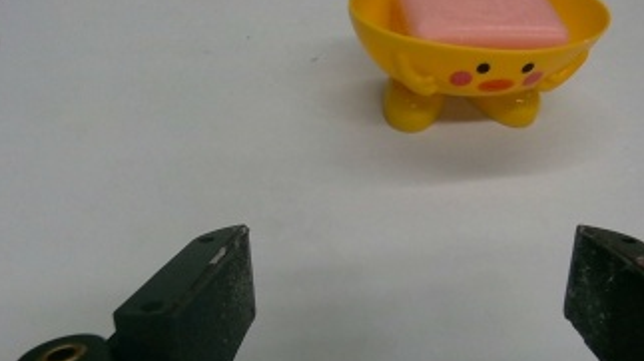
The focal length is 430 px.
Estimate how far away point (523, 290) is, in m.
0.185
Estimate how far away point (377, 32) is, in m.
0.184
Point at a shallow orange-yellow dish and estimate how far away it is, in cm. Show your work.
Pixel: (497, 76)
Endpoints: (375, 59), (583, 59)
Size in pixels = 583 − 375 = 208 px
Real size ≈ 9.7 cm
Distance from the camera = focal length × real size / size in pixels = 430 × 9.7 / 208 = 20.1 cm
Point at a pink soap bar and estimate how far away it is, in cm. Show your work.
Pixel: (469, 16)
Endpoints: (405, 17), (557, 17)
Size in pixels = 557 − 405 = 152 px
Real size ≈ 7.2 cm
Distance from the camera = focal length × real size / size in pixels = 430 × 7.2 / 152 = 20.4 cm
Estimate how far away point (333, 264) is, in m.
0.183
